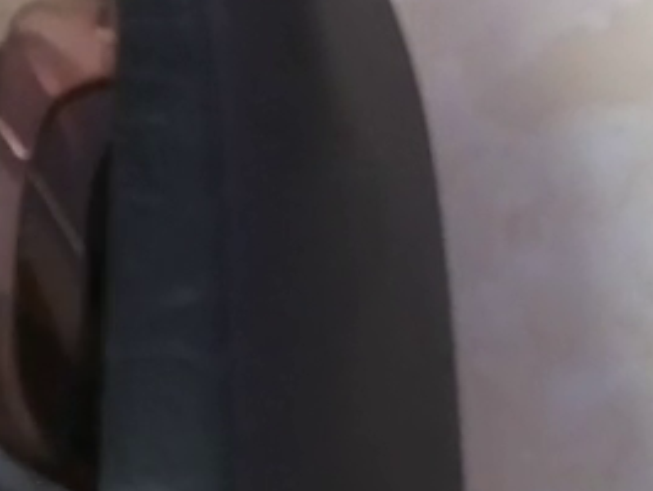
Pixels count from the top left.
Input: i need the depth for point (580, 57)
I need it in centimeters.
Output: 16.8
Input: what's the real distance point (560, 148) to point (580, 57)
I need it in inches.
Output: 0.5
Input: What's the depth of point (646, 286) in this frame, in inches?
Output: 6.2
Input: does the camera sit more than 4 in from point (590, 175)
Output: Yes
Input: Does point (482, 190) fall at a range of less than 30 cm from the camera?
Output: Yes
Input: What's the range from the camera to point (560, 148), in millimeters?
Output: 165
